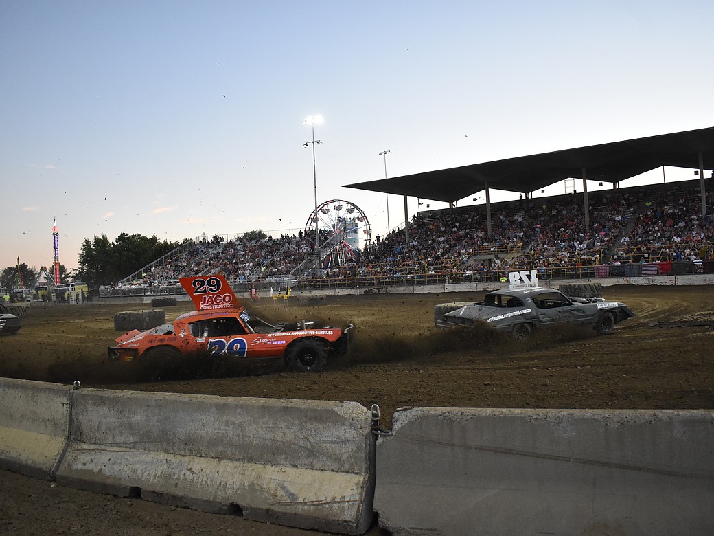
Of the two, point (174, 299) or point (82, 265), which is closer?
point (174, 299)

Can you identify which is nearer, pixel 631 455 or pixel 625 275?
pixel 631 455

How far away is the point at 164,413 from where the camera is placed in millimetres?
4532

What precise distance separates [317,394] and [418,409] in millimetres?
4068

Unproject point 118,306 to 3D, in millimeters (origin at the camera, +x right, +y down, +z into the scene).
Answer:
(-15659, 2553, 35054)

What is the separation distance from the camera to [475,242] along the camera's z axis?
38.2 metres

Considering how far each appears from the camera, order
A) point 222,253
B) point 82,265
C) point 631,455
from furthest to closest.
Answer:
1. point 82,265
2. point 222,253
3. point 631,455

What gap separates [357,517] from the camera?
3.61m

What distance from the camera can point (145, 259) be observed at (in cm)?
7367

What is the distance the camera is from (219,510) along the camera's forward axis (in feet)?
13.4

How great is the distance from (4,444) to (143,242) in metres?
74.0

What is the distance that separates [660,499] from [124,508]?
13.0 feet

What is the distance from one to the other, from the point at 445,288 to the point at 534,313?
19290 millimetres

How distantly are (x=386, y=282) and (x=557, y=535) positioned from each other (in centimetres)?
3004

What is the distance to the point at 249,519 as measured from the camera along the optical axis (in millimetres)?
3973

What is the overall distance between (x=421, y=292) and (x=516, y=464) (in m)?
27.9

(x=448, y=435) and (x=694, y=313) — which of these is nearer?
(x=448, y=435)

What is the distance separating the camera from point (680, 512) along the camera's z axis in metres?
3.00

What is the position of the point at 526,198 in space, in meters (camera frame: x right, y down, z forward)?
(14.14, -5.73, 43.31)

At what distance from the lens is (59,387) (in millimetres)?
5231

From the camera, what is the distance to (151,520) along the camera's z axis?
4.11 meters

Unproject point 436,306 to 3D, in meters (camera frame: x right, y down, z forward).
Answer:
(2.28, 1.10, 14.88)

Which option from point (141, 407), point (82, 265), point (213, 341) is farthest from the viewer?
point (82, 265)
